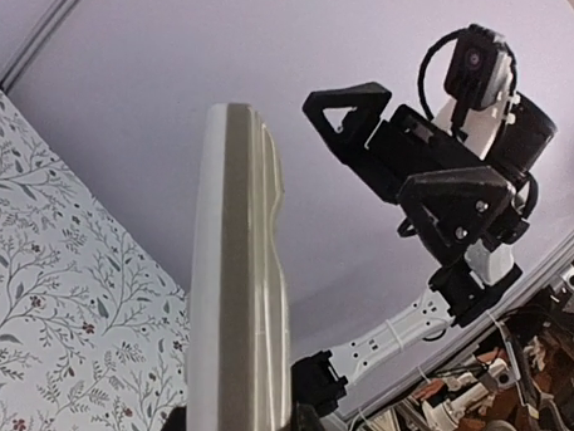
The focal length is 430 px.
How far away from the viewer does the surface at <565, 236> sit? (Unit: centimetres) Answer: I'd say 76.0 centimetres.
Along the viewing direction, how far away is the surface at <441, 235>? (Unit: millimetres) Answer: The surface at <441, 235> sits about 247 millimetres away.
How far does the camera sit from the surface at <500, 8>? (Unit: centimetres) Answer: Looks like 67.5 centimetres.
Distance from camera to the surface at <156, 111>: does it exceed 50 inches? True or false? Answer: false
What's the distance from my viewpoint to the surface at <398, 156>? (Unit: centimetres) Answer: About 31.1 centimetres from the camera.
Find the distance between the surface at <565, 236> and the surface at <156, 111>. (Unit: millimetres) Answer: ~845 millimetres
